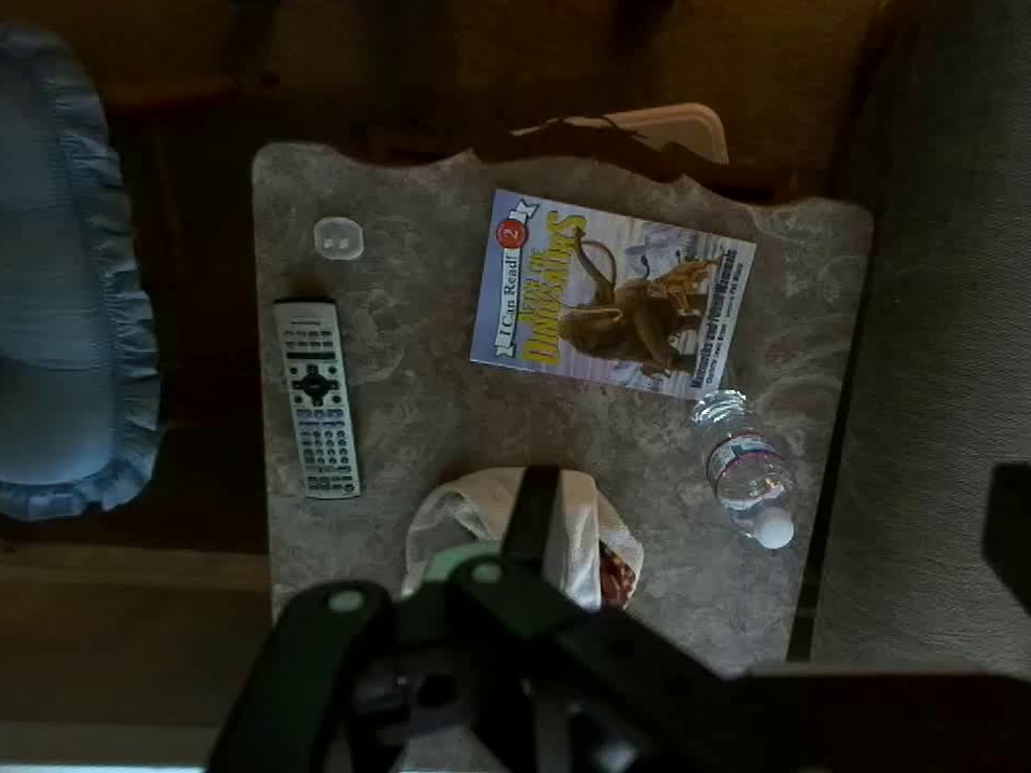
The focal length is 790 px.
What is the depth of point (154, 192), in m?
1.016
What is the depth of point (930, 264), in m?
0.717
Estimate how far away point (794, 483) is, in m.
0.807
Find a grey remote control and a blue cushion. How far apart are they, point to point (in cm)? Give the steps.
Grey remote control: at (318, 406), depth ≈ 69.8 cm
Blue cushion: at (27, 341), depth ≈ 77.7 cm
Offset across the image ≈ 32.2 cm
Depth offset = 77.7 - 69.8 = 7.9 cm
Distance = √(offset across the image² + depth offset²) = √(32.2² + 7.9²) = 33.2 cm
